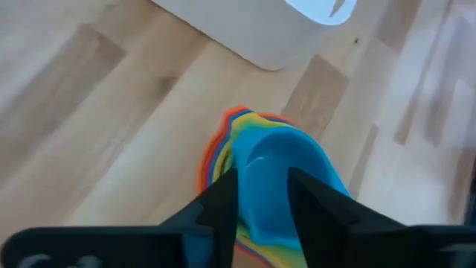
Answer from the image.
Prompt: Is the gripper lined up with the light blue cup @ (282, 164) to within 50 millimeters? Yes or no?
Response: Yes

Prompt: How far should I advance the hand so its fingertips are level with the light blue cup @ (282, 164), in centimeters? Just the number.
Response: 5

